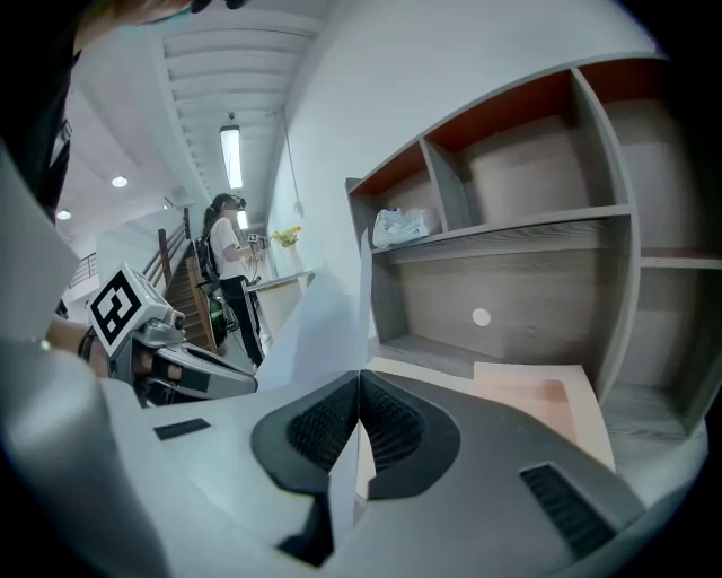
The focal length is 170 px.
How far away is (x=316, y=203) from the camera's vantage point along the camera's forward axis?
3.624ft

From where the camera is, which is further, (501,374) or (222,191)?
(222,191)

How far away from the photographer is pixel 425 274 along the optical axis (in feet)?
1.718

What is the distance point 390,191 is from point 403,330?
1.712 ft

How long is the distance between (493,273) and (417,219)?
22.6 cm

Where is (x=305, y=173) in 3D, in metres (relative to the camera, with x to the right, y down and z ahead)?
(-0.423, -0.890, 1.135)

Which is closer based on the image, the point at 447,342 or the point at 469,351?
the point at 469,351

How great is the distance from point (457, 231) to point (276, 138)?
8.363ft

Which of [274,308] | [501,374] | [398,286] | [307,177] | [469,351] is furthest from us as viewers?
[307,177]

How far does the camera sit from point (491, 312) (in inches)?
14.66

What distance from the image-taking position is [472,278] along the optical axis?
0.398 m

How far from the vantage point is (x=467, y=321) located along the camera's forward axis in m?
0.437

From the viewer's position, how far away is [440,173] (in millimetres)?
288

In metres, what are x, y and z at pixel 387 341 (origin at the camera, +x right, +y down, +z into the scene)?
(0.105, 0.202, 0.628)

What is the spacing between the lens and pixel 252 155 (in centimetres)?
180.2

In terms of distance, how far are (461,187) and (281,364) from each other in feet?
1.587

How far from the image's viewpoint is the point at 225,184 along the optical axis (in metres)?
2.138
